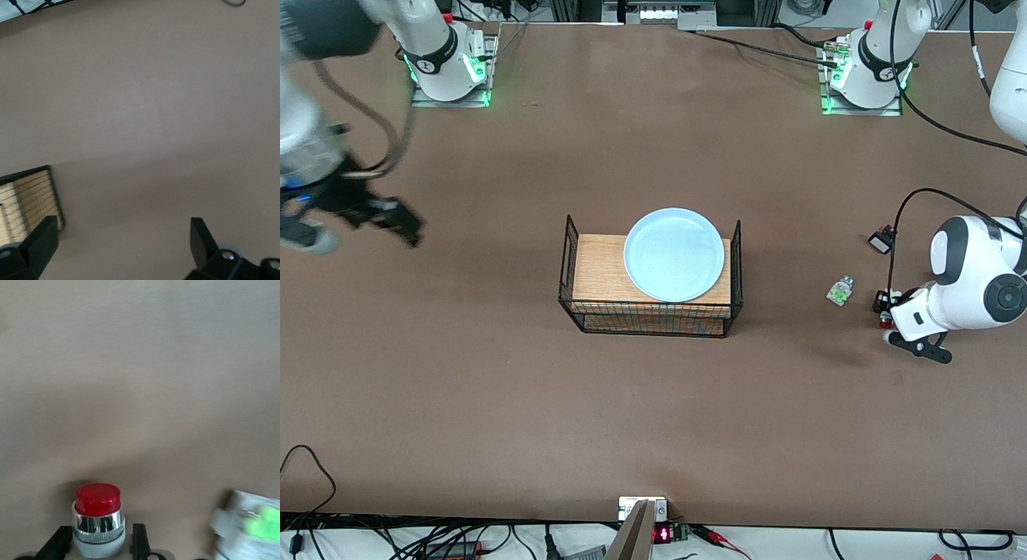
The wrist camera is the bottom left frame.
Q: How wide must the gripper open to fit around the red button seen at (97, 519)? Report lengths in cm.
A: 2.7 centimeters
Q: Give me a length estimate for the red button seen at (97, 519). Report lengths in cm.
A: 3.7 centimeters
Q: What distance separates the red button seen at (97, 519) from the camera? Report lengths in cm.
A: 12.3 centimeters
